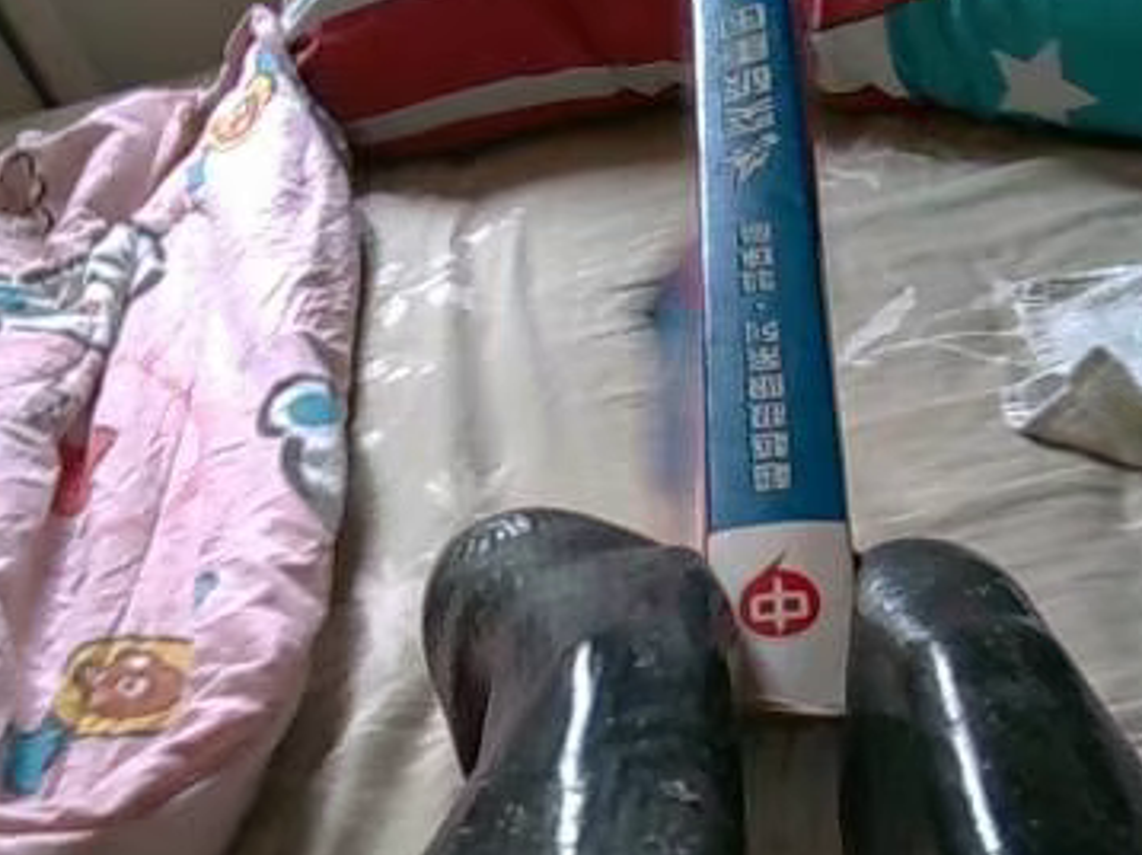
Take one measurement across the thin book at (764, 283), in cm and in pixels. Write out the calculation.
Physical size ≈ 1.0 cm
Edges: (699, 288), (820, 279)
Size in pixels = √((820 − 699)² + (288 − 279)²) = 121 px
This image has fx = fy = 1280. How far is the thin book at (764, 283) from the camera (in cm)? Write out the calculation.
Depth = focal length × physical size ÷ size in pixels = 1280 × 1.0 ÷ 121 = 10.6 cm
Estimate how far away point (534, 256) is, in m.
0.865
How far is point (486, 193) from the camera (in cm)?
94.6
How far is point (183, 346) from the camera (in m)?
0.812
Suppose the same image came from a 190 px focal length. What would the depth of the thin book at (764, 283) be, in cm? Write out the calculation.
Depth = focal length × physical size ÷ size in pixels = 190 × 1.0 ÷ 121 = 1.6 cm
